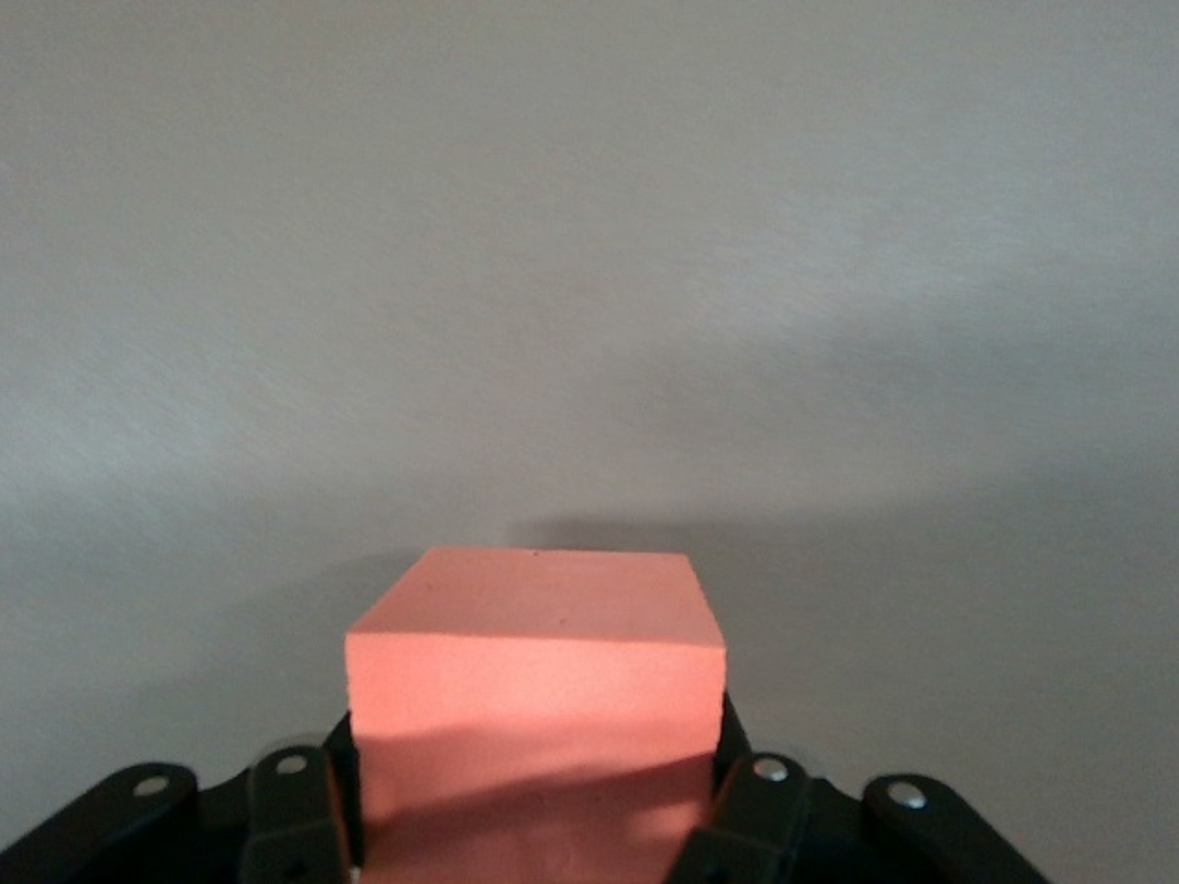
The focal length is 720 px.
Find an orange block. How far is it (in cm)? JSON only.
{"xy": [535, 691], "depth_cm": 11.4}
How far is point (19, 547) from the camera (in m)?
0.21
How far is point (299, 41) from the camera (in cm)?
20.2
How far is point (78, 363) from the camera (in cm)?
20.5
